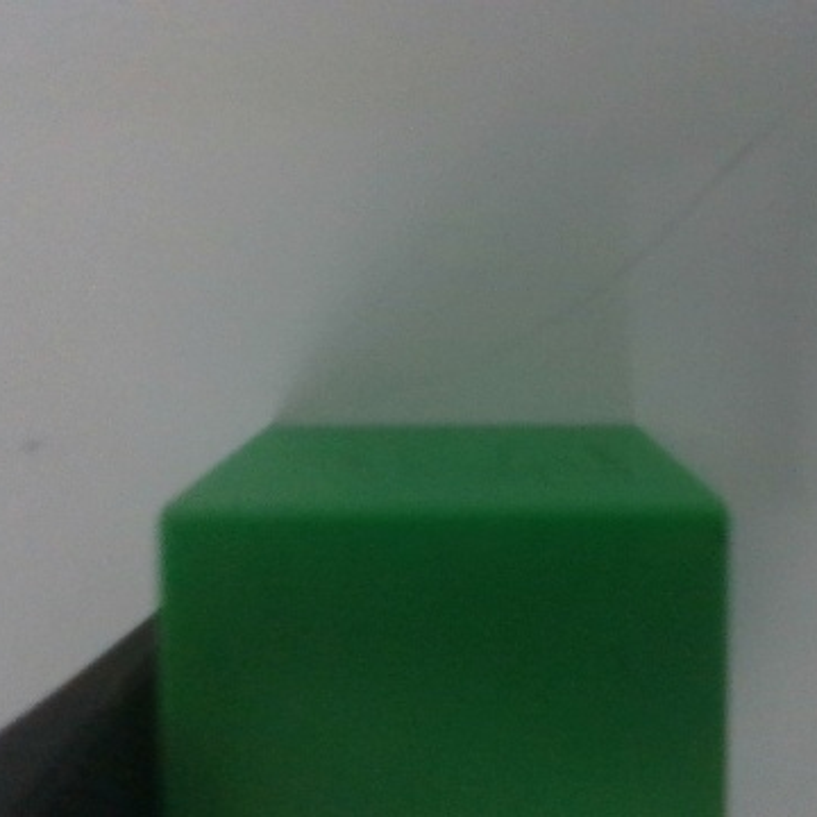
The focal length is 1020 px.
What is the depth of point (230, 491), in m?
0.106
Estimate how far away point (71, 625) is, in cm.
14.7
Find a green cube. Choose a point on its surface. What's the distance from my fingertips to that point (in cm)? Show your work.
Where the fingertips would meet: pixel (540, 660), depth ≈ 11.9 cm
Green cube: pixel (445, 613), depth ≈ 9.6 cm
Forward = object depth - fingertip depth = 9.6 - 11.9 = -2.3 cm
Right of the fingertips ≈ -1.0 cm
Down from the fingertips ≈ -1.0 cm
Straight-line distance = √(forward² + right² + down²) = √((-2.3)² + (-1.0)² + (-1.0)²) = 2.7 cm
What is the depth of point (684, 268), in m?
0.144
